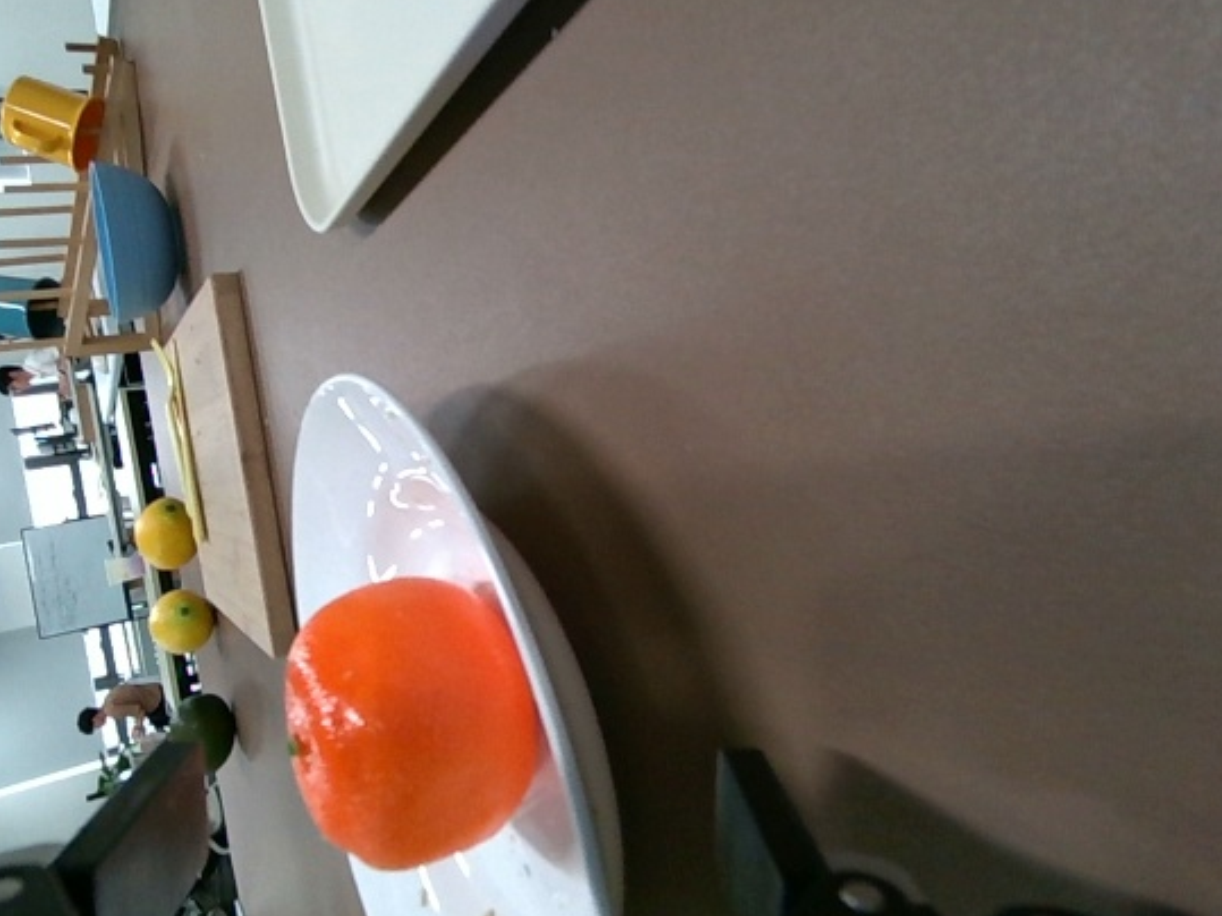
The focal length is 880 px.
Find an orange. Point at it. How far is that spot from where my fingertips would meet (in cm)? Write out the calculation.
Where the fingertips would meet: at (469, 767), depth ≈ 16.4 cm
Orange: at (409, 692), depth ≈ 20.2 cm
Ahead = object depth - fingertip depth = 20.2 - 16.4 = 3.8 cm
Right of the fingertips ≈ -1.6 cm
Down from the fingertips ≈ -0.3 cm
Total distance = sqrt(ahead^2 + right^2 + down^2) = sqrt(3.8^2 + (-1.6)^2 + (-0.3)^2) = 4.1 cm
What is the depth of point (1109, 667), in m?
0.106
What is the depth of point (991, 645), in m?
0.120
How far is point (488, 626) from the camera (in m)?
0.215
